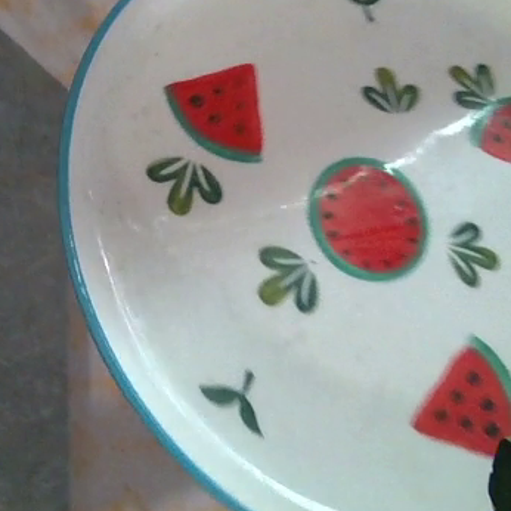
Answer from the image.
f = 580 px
* **required lateral move for the speckled plate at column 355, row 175:** Right
* **the speckled plate distance from lens:** 0.182 m
* **the speckled plate vertical alignment error from the gripper's centerline, hand camera:** Up: 0.015 m
